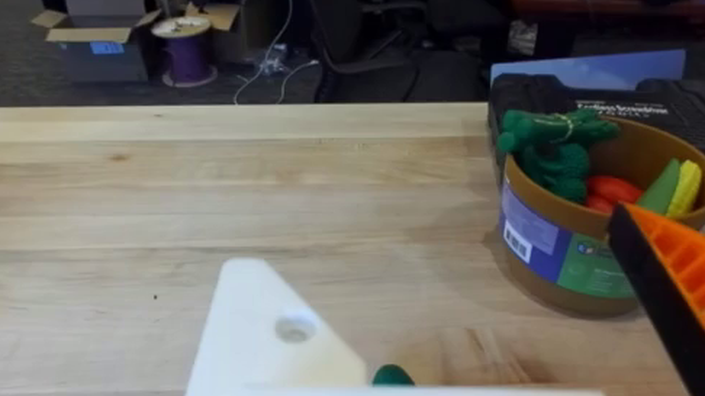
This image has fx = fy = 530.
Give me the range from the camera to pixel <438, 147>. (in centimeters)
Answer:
Roughly 57.5 cm.
